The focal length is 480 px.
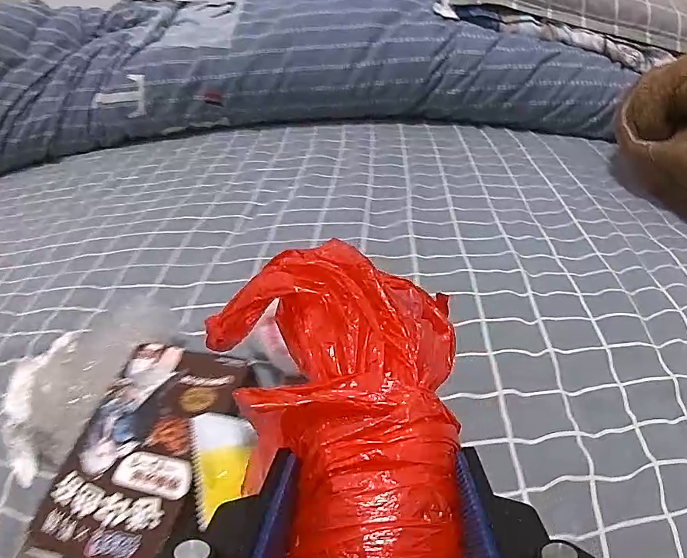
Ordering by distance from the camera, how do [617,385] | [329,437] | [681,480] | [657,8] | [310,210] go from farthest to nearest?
[657,8]
[310,210]
[617,385]
[681,480]
[329,437]

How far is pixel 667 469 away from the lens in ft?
0.775

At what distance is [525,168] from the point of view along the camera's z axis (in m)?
0.667

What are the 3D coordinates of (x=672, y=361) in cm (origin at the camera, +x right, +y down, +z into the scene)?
(26.0, 5.7, 31.0)

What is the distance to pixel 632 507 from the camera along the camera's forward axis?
220mm

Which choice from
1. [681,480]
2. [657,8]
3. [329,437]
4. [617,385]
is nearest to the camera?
[329,437]

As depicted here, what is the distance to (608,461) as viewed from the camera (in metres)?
0.249

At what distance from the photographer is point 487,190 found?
1.951 ft

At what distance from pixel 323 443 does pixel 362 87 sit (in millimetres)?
789

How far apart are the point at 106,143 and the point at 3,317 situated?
58.5 centimetres

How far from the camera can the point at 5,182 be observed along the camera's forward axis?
836mm

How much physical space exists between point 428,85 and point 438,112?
61 mm

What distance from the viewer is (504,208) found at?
55.0 cm

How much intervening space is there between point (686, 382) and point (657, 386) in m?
0.031

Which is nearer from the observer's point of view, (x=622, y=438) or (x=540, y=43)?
(x=622, y=438)

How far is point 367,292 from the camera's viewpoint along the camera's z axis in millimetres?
136

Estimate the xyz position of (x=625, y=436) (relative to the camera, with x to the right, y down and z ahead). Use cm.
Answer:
(18.5, 9.9, 26.2)

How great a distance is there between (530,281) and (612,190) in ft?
1.035

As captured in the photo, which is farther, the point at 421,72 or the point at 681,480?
the point at 421,72

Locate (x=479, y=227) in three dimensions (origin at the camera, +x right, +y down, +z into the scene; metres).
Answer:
(0.147, -0.058, 0.507)

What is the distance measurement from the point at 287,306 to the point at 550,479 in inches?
7.93

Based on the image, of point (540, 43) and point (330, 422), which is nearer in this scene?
point (330, 422)

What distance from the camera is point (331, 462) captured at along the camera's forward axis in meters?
0.101
